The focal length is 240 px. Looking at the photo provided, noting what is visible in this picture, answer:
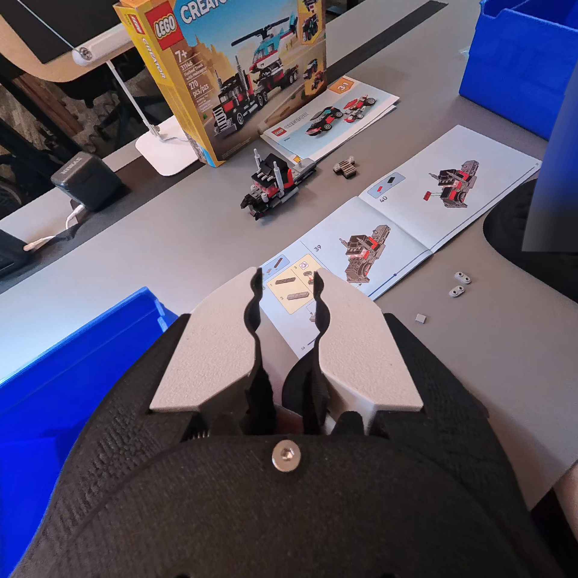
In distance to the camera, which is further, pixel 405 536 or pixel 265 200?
pixel 265 200

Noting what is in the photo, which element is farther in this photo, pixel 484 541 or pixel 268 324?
pixel 268 324

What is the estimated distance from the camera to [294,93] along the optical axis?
1.369 ft

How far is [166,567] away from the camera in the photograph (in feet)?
0.121

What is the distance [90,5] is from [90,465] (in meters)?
0.486

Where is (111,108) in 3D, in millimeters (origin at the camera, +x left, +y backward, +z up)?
(1258, -1716, 1277)

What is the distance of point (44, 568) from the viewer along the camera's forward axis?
39 millimetres

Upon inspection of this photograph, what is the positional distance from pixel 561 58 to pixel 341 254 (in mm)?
315

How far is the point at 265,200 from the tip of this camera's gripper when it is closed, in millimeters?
218

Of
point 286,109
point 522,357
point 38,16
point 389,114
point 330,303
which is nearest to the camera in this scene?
point 330,303

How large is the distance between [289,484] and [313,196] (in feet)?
1.159

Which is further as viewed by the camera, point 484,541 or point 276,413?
point 276,413

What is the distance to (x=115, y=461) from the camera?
5.2cm

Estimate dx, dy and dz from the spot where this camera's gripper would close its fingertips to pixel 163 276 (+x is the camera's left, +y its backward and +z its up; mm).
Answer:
(174, -195, 8)

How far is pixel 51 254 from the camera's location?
0.397 meters

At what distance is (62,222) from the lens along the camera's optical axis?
0.428 meters

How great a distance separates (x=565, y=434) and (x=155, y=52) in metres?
0.549

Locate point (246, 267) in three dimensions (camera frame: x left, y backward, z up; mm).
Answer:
(57, -322, 29)

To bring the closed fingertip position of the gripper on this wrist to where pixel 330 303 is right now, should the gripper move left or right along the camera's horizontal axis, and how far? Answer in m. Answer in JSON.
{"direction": "right", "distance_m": 0.018}

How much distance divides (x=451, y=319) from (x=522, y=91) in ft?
1.054

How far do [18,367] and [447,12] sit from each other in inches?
38.09

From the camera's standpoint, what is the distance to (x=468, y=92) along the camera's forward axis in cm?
36.8

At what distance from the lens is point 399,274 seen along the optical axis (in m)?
0.275

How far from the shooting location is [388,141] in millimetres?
372

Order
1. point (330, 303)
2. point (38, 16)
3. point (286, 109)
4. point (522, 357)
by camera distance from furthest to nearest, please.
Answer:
point (286, 109), point (38, 16), point (522, 357), point (330, 303)

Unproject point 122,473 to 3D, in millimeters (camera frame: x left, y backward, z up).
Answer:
(34, -50, -38)

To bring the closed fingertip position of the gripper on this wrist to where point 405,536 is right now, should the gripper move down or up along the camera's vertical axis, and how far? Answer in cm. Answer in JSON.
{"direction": "down", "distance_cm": 5.0}
